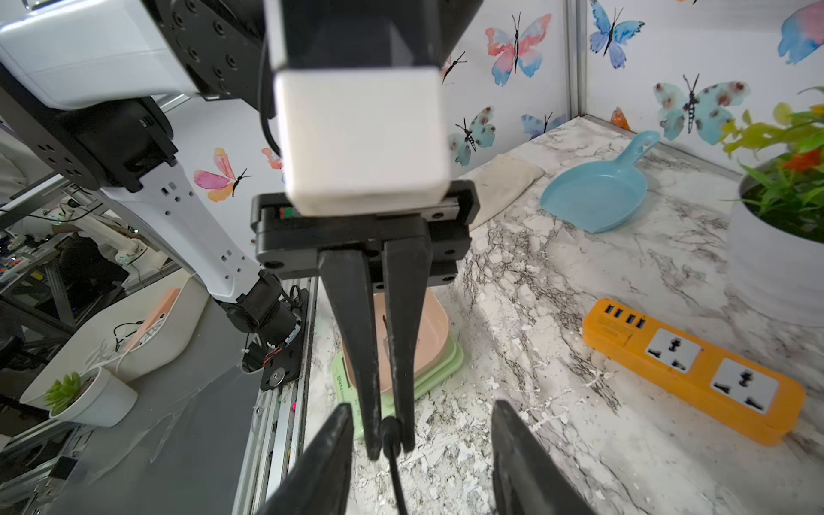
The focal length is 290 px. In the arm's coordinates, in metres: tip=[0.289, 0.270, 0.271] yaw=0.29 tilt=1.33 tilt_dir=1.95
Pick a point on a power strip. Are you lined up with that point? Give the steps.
Power strip: at (753, 399)
Going straight down, the gripper lands: below the picture
Offset right in the picture ≈ 0.216 m
Offset up in the picture ≈ 0.069 m
Picture right, in the arm's axes = (cos(yaw), sin(yaw)) = (cos(0.29), sin(0.29)) = (0.958, 0.286)
Picture up, in the arm's axes = (-sin(yaw), cos(yaw)) = (-0.286, 0.958)
Move = offset right · picture right + offset up · picture up = 0.216 · (0.958, 0.286) + 0.069 · (-0.286, 0.958) = (0.187, 0.128) m
New position = tip + move = (0.289, 0.270) + (0.187, 0.128) = (0.476, 0.398) m
Length of the move = √(0.187² + 0.128²) = 0.227 m
Lined up (within 0.02 m)? 0.227 ≥ 0.02, so no
